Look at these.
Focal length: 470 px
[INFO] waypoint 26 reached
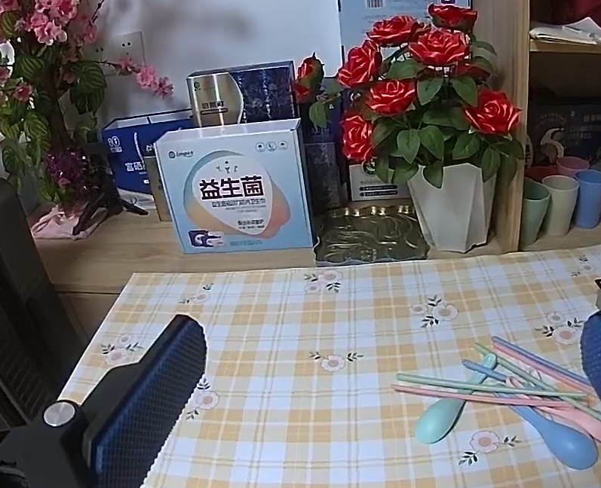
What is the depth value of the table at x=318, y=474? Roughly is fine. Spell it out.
Four hundred forty-five millimetres
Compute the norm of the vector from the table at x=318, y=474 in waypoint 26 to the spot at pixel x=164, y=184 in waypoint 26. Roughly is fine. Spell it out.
Six hundred two millimetres
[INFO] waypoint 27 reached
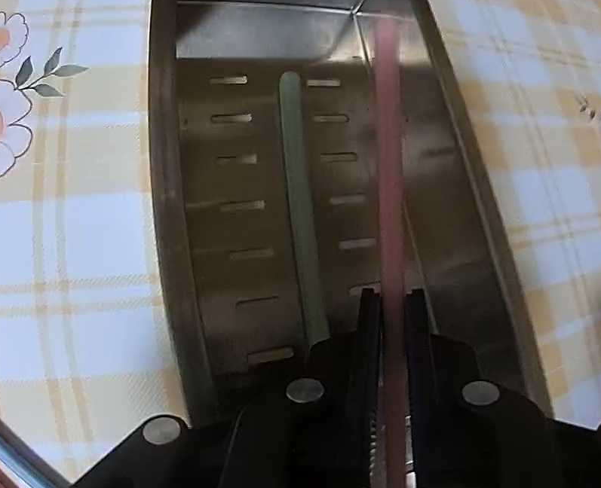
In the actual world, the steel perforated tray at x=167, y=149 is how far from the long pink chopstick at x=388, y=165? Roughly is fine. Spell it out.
Fifty-six millimetres
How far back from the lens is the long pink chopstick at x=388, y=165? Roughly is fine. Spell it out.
One hundred eighteen millimetres
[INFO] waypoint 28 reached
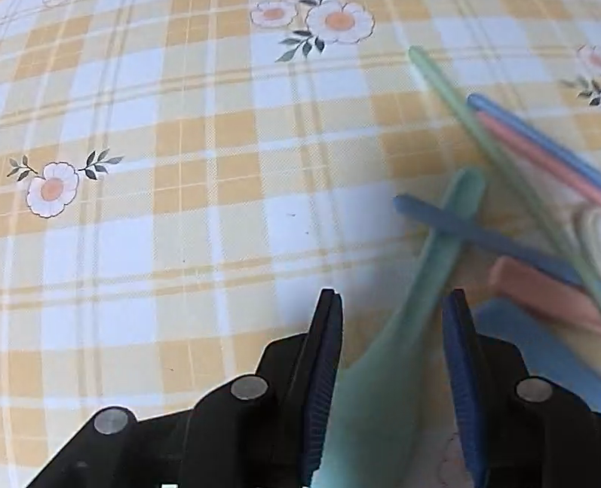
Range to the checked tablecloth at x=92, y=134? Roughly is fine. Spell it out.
Two hundred fourteen millimetres
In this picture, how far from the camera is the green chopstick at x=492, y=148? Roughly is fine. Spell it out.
One hundred ninety-nine millimetres
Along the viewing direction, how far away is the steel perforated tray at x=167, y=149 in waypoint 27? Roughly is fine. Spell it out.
One hundred six millimetres
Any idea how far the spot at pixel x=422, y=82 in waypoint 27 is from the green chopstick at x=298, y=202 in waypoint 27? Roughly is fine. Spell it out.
Fifty-nine millimetres
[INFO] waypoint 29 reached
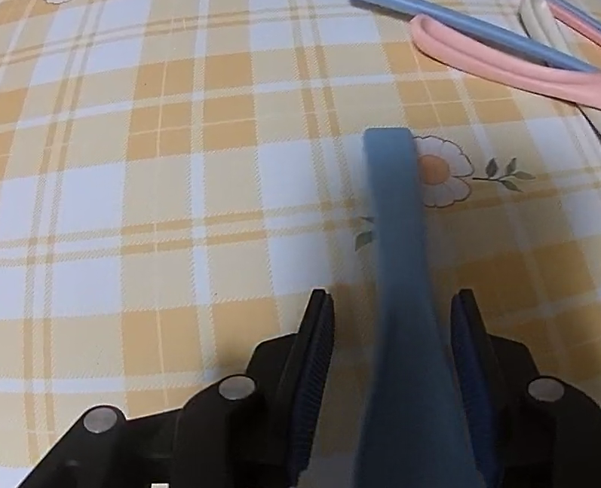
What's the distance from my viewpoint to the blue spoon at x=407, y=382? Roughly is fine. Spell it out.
One hundred twenty-six millimetres
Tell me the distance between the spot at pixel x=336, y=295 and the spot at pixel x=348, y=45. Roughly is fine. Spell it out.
One hundred nine millimetres
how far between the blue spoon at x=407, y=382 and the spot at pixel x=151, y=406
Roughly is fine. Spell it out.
Seventy-three millimetres
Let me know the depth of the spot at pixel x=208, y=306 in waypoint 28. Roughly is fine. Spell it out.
One hundred seventy-eight millimetres
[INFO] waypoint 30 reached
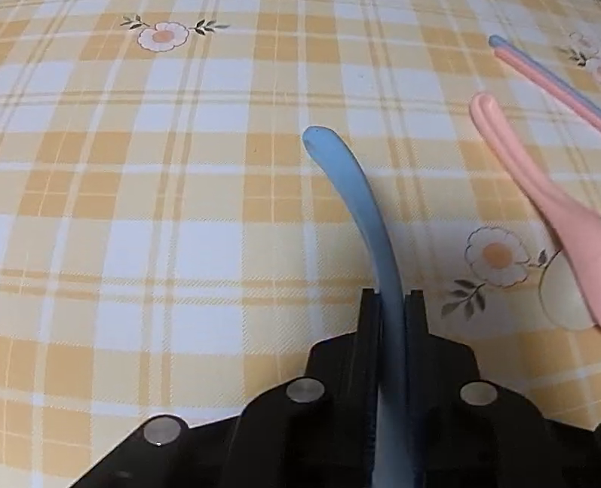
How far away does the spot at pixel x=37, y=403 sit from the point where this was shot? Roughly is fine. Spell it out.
One hundred forty-four millimetres
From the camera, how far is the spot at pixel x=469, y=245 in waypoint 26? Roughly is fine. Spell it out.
Seven hundred eighty-seven millimetres
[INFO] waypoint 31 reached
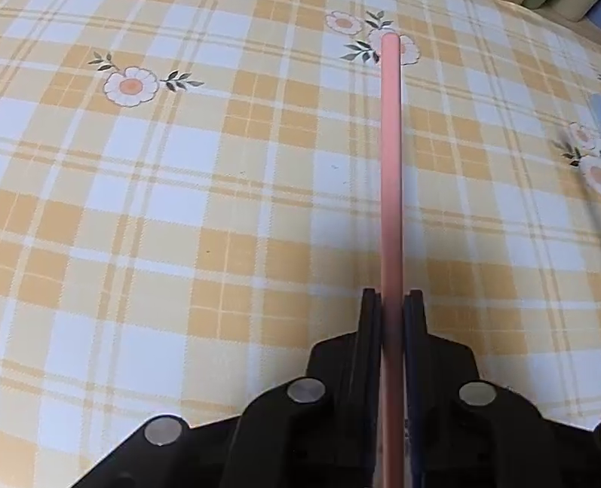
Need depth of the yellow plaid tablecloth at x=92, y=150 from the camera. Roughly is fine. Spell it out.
Two hundred seven millimetres
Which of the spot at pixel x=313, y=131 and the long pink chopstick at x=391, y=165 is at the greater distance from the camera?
The spot at pixel x=313, y=131
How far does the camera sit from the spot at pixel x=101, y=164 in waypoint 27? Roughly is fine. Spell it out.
One hundred forty-two millimetres
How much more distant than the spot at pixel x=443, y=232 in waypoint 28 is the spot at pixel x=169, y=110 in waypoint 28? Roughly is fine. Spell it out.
Thirty-three millimetres
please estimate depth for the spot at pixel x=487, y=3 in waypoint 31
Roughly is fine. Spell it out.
Three hundred sixty-one millimetres
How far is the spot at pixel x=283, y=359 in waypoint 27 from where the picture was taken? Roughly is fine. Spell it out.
One hundred forty-one millimetres
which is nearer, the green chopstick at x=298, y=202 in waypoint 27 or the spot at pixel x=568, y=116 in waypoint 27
The green chopstick at x=298, y=202 in waypoint 27
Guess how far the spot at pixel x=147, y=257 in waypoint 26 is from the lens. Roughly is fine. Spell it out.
Nine hundred thirty-seven millimetres
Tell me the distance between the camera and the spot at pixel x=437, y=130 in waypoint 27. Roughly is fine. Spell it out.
One hundred forty-three millimetres
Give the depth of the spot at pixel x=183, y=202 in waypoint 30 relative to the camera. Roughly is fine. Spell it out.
One hundred ninety-one millimetres
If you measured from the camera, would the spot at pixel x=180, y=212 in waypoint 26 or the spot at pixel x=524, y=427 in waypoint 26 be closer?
The spot at pixel x=524, y=427 in waypoint 26
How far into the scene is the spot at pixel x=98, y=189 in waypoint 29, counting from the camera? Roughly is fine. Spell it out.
One hundred fifty-four millimetres
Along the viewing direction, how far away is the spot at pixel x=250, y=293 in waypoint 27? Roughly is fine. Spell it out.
One hundred forty-four millimetres
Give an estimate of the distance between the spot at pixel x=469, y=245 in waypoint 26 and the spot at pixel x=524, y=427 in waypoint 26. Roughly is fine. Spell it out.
Four hundred eight millimetres
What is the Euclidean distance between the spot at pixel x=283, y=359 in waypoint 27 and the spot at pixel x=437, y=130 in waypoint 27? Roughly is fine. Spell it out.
Eighty-eight millimetres
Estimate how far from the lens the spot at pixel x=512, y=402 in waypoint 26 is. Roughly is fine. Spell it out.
Four hundred sixty-seven millimetres
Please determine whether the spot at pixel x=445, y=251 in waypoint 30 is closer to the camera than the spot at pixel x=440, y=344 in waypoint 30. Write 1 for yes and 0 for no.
0
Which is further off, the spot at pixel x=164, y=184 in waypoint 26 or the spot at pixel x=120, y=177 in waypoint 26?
The spot at pixel x=120, y=177 in waypoint 26
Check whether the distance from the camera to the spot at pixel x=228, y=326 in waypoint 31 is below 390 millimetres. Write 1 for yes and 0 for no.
1
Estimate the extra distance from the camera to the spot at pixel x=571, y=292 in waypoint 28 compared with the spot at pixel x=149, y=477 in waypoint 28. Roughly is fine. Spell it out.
Eighty-six millimetres
